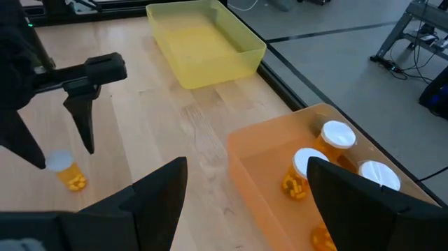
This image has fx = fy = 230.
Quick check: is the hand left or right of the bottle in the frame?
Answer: left
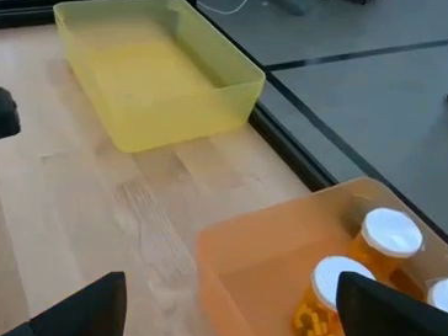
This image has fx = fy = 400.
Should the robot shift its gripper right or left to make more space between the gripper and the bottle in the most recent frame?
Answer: left
